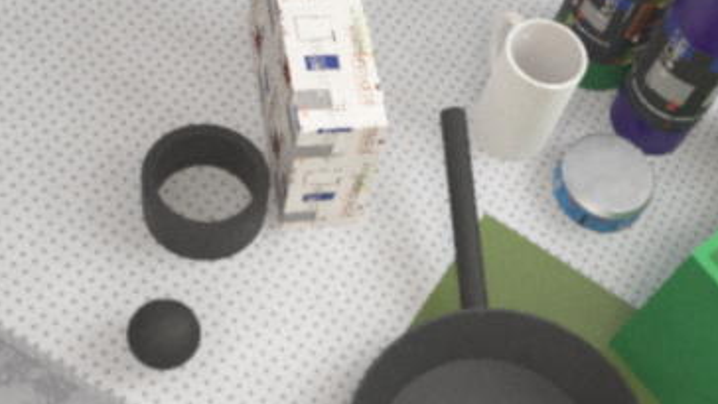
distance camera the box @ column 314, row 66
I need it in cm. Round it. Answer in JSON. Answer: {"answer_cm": 81}
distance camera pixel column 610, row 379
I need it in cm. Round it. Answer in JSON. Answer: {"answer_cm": 85}
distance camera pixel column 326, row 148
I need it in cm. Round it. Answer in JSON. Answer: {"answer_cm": 81}
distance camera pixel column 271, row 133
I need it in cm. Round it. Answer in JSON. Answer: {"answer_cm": 91}
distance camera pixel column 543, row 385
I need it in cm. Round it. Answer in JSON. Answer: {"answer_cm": 87}
